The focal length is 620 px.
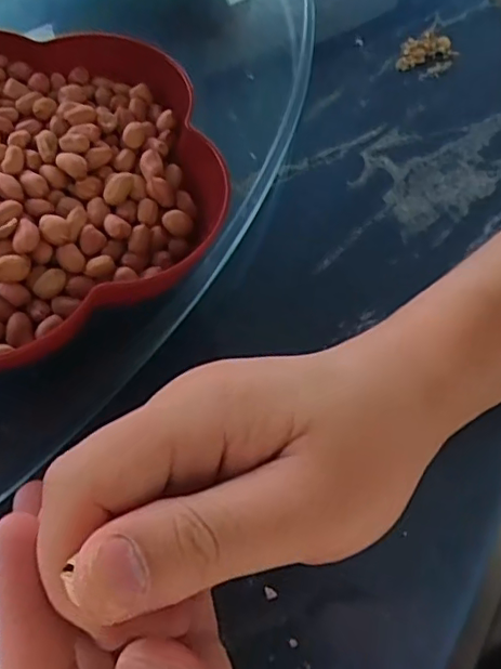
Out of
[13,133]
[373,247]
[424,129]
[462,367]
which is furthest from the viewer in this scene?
[424,129]

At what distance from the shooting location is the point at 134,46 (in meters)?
0.29

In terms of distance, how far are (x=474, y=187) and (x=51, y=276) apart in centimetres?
25.6

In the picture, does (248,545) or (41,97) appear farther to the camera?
(41,97)

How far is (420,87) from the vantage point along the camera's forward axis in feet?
1.33

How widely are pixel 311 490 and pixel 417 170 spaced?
26.4 cm

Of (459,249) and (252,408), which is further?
(459,249)

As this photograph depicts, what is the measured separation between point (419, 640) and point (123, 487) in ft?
0.50

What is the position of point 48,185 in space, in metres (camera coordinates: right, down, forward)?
(-0.088, -0.065, 0.262)

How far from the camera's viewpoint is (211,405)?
17.0cm

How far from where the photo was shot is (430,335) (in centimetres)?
22.3

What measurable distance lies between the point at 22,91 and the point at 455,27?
0.33 metres

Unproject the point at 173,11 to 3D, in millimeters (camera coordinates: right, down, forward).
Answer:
(-55, -231, 424)

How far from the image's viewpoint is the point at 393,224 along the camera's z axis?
349 mm

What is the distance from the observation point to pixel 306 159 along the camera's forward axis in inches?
14.61

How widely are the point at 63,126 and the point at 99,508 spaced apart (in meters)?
0.19

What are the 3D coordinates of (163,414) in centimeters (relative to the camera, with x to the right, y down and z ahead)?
(-2.3, 2.1, 16.8)

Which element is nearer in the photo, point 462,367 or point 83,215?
point 462,367

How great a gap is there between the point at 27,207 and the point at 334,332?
158 mm

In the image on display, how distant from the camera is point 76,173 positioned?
0.26m

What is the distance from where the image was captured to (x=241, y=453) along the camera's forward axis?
0.17m

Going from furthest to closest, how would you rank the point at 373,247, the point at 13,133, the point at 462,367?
the point at 373,247, the point at 13,133, the point at 462,367

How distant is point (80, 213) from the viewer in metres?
0.26
